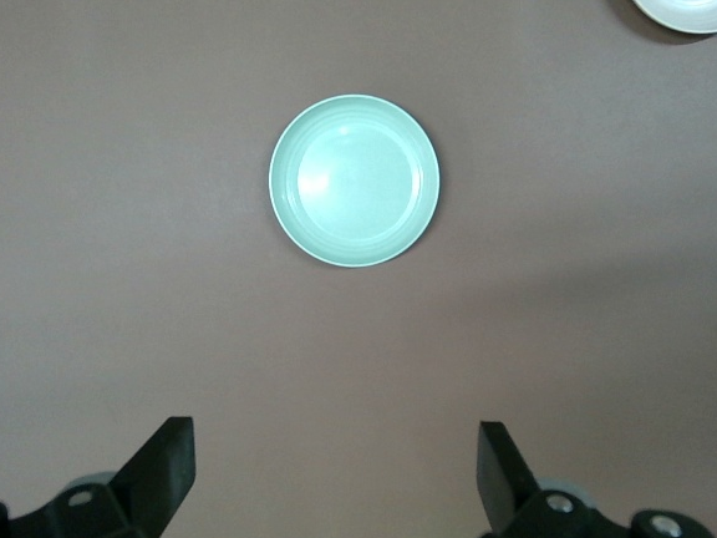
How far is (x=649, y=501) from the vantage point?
2.060ft

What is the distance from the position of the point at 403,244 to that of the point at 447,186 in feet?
0.30

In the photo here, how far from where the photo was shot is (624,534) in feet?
0.33

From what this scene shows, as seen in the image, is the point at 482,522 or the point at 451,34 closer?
the point at 451,34

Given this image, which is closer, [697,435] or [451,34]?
[451,34]

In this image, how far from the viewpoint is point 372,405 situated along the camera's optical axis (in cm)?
62.8

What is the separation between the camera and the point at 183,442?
0.472 feet

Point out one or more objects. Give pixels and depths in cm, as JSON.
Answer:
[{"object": "green plate", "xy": [354, 182], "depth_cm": 58.3}]

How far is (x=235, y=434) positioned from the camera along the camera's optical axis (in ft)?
2.11

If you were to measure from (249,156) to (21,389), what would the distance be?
1.435 ft

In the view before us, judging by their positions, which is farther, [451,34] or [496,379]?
[496,379]

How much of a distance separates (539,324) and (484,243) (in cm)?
12.5

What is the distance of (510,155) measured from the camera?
575mm

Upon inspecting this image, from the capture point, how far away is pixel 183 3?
56.9 centimetres

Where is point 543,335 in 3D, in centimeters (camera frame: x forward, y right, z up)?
(60.4, 23.3, -8.4)

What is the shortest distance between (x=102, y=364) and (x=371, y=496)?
1.299ft

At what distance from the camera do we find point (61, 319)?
2.071 feet

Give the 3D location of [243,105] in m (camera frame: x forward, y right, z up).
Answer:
(0.582, -0.139, 0.198)
